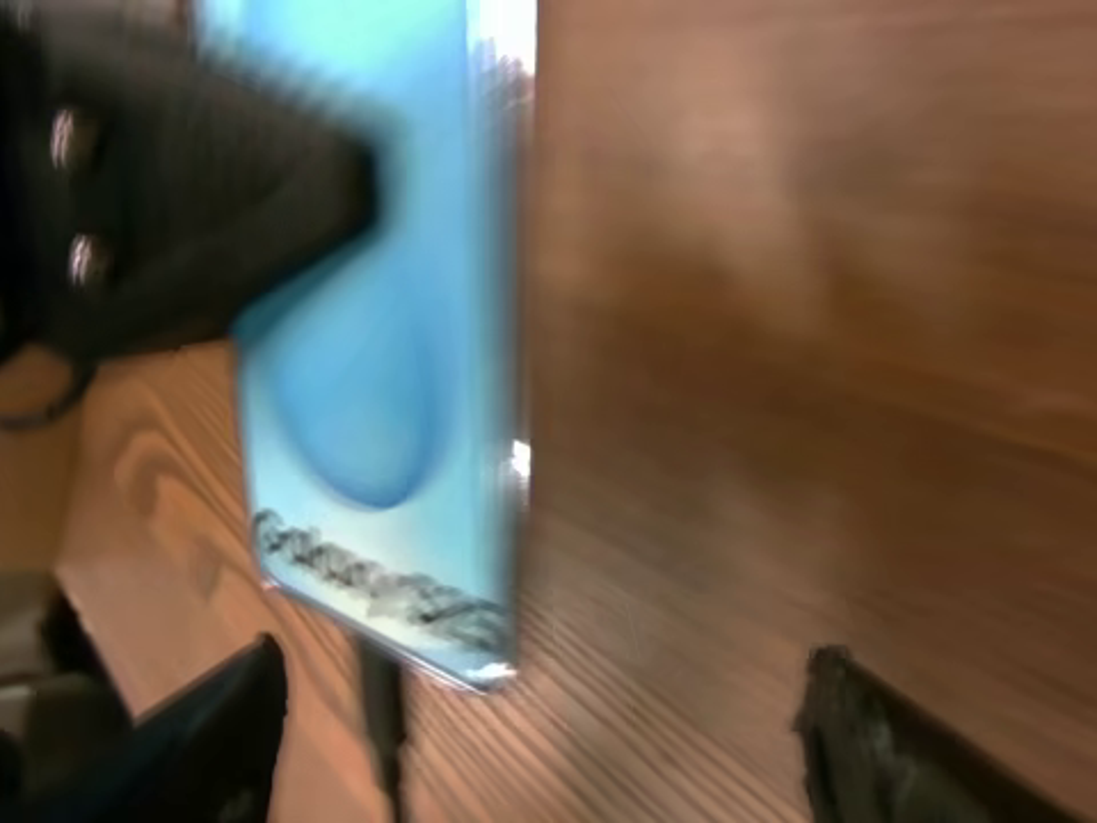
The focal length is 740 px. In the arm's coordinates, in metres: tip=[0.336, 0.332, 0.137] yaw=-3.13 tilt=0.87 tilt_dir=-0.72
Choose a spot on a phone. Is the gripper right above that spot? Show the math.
Phone: at (387, 453)
Going straight down, the gripper lands at: (897, 581)
Gap right in the image ~ -0.034 m
Gap up in the image ~ 0.029 m
Image right, in the arm's axes = (cos(yaw), sin(yaw)) = (cos(-3.13), sin(-3.13)) = (-1.000, -0.012)
Image up, in the arm's axes = (-sin(yaw), cos(yaw)) = (0.012, -1.000)
Move = gap right * image right + gap up * image up = -0.034 * (-1.000, -0.012) + 0.029 * (0.012, -1.000) = (0.034, -0.029) m
Target = tip + move = (0.336, 0.332) + (0.034, -0.029) = (0.370, 0.303) m
Length of the move = sqrt(0.034**2 + (-0.029)**2) = 0.045 m
Lined up (within 0.02 m)? 0.045 >= 0.02, so no
